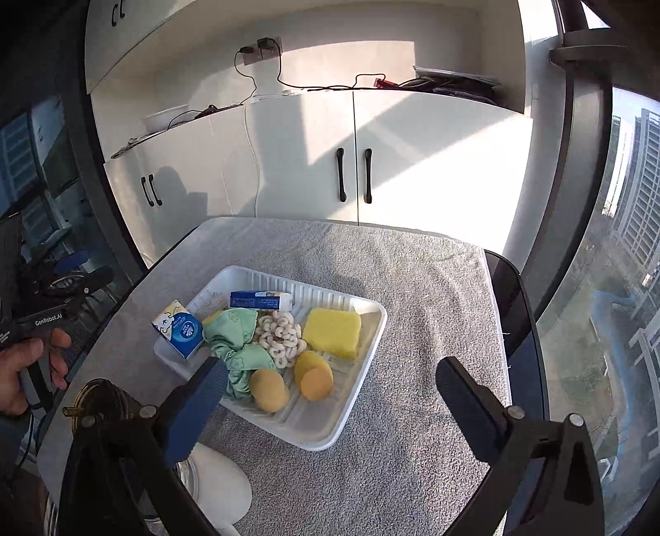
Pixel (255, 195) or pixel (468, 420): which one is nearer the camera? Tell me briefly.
Pixel (468, 420), it seems.
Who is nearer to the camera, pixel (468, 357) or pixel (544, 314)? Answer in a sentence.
It's pixel (468, 357).
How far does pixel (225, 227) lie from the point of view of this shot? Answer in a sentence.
That's 23 inches.
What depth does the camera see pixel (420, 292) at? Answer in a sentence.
It's roughly 15 inches from the lens.
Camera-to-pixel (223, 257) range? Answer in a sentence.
The depth is 19 inches.
